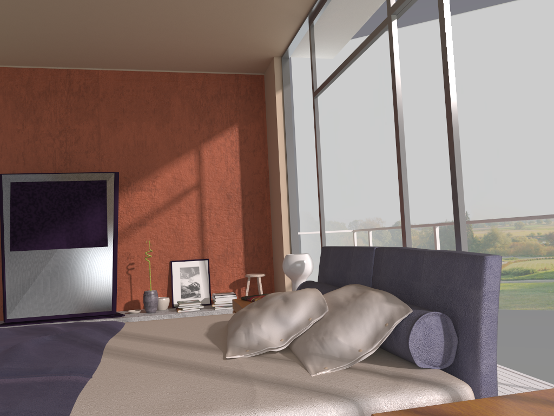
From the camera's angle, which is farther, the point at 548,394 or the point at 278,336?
the point at 278,336

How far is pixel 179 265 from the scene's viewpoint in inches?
227

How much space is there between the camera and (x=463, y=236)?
2.42m

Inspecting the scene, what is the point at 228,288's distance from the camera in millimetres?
5904

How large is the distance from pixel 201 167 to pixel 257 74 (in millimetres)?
1424

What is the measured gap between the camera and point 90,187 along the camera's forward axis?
524cm

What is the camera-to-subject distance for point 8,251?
498 cm

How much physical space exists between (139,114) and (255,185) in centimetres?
165

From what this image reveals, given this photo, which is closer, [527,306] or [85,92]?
[85,92]

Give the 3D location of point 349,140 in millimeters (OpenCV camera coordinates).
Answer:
(3447, -3214, 22895)

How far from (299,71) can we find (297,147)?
3.87 m

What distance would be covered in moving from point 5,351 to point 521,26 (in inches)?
886

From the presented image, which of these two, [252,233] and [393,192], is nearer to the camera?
[252,233]

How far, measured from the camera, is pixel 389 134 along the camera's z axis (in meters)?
22.0

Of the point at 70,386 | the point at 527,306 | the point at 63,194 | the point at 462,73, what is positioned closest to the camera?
the point at 70,386

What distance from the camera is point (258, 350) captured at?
1.88m

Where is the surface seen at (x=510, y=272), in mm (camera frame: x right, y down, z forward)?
(9567, 2643, 19616)

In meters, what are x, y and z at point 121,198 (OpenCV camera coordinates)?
(-1.84, -0.11, 5.70)

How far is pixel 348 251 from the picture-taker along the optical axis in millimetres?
2694

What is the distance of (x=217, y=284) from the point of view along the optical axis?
231 inches

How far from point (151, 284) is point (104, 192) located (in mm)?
1224

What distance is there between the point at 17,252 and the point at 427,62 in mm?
20164

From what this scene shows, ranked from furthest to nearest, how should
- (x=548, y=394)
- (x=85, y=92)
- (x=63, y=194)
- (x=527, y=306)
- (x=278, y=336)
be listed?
(x=527, y=306) > (x=85, y=92) > (x=63, y=194) > (x=278, y=336) > (x=548, y=394)
